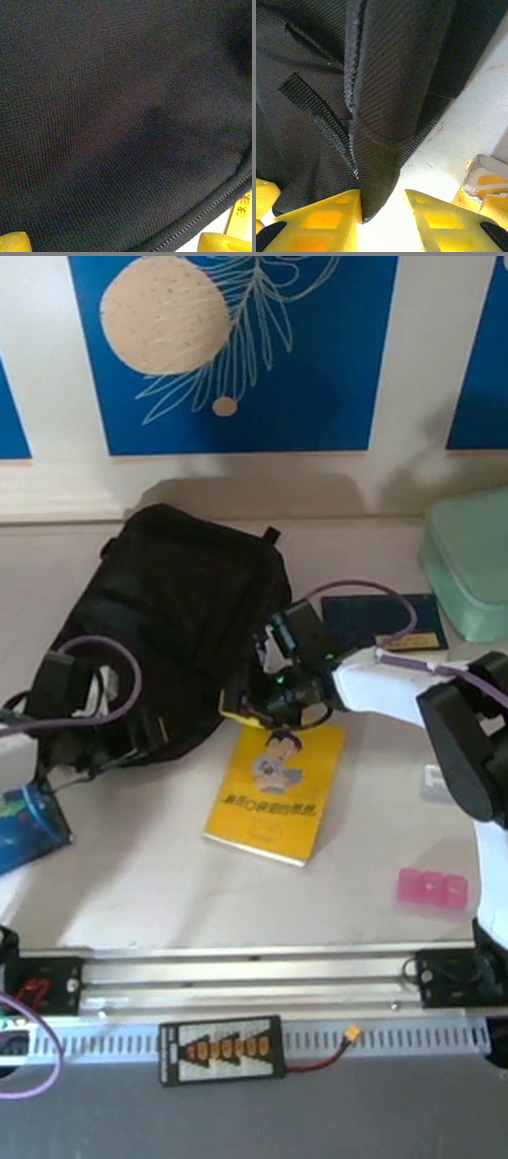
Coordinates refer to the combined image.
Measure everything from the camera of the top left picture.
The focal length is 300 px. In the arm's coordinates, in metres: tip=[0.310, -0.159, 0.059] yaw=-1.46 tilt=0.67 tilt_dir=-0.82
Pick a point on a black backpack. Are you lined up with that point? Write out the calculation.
Black backpack: at (55, 108)
Going straight down, the gripper lands at: (81, 224)
Gap right in the picture ≈ -0.005 m
Gap up in the picture ≈ 0.044 m
Picture right, in the arm's axes = (cos(yaw), sin(yaw)) = (cos(-1.46), sin(-1.46)) = (0.111, -0.994)
Picture up, in the arm's axes = (-sin(yaw), cos(yaw)) = (0.994, 0.111)
Move = gap right × picture right + gap up × picture up = -0.005 × (0.111, -0.994) + 0.044 × (0.994, 0.111) = (0.043, 0.010) m
Goal = tip + move = (0.310, -0.159) + (0.043, 0.010) = (0.353, -0.149) m
Distance to move = √(0.043² + 0.010²) = 0.044 m
Lined up (within 0.02 m)? 0.044 ≥ 0.02, so no
